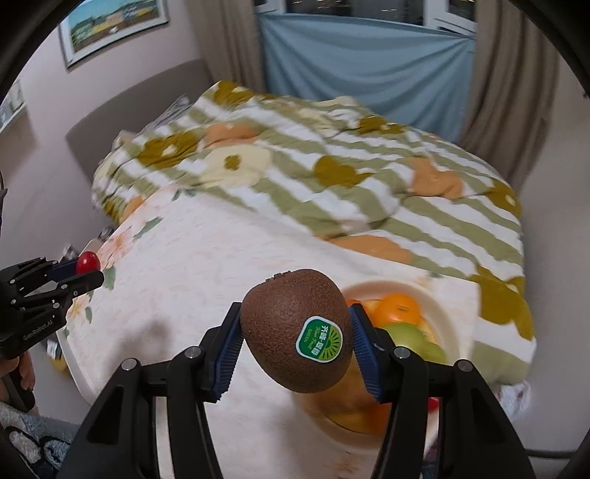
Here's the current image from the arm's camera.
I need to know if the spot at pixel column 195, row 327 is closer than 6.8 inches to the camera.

no

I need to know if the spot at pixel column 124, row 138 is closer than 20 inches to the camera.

no

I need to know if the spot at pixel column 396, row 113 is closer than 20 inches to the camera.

no

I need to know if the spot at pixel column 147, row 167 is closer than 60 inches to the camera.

yes

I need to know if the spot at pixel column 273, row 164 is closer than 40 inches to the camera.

yes

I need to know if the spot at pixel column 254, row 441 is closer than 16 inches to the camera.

yes

